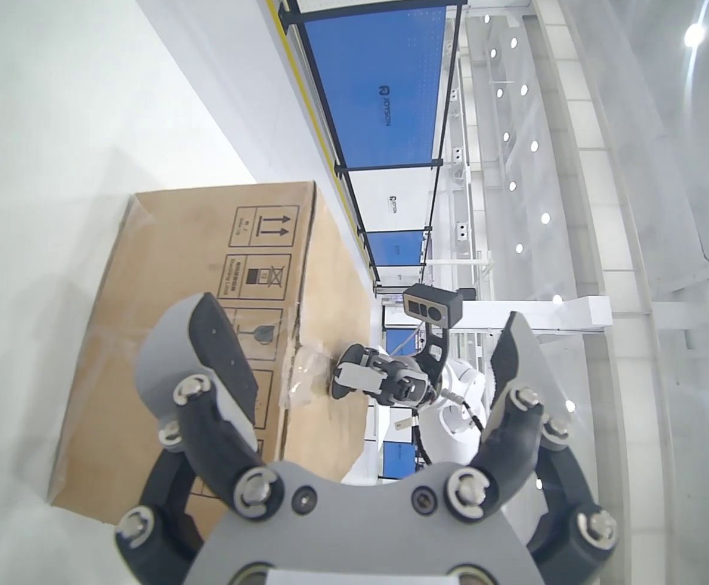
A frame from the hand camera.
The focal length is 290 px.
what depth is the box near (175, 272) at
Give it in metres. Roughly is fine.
Depth: 0.2 meters.
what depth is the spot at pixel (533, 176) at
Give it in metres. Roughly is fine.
Depth: 5.9 meters.
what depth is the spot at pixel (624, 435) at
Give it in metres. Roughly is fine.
Depth: 4.1 meters.
